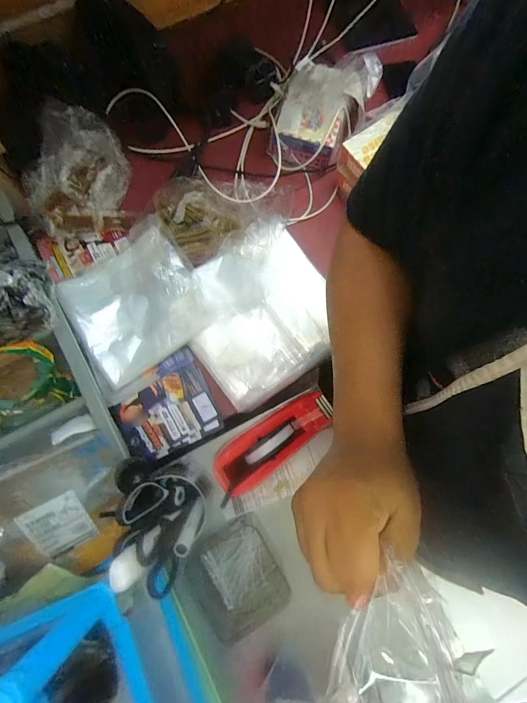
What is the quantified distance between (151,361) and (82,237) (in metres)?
0.252

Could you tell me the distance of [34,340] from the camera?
475 mm

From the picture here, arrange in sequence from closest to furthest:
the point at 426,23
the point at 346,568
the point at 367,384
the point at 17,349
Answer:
the point at 346,568 → the point at 367,384 → the point at 17,349 → the point at 426,23

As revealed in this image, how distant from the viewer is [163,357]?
0.555m

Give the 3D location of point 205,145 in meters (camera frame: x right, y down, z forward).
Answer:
(-0.111, -0.398, 0.651)

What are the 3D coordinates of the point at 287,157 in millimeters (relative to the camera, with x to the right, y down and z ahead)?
(47, -372, 648)

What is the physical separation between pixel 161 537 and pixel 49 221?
50.5cm

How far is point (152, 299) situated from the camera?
56.8 cm

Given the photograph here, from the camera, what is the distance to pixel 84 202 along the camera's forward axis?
58.7 centimetres

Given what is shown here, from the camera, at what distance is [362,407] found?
10.76 inches

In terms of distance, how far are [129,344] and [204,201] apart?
279mm

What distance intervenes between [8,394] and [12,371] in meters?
0.034

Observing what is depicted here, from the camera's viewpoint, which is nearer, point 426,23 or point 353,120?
point 353,120

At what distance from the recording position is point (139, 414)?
0.540 meters

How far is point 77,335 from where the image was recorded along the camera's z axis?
54.7 centimetres

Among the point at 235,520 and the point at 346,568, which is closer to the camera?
the point at 346,568

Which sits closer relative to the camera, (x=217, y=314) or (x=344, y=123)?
(x=217, y=314)

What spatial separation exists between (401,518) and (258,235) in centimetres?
45.9

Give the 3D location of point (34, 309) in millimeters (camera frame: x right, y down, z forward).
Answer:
(-295, -55, 442)

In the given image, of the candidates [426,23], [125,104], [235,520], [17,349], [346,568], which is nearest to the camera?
[346,568]

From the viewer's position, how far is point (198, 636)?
1.598 feet

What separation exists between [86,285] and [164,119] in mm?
343

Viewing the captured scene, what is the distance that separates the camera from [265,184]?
63.1 centimetres
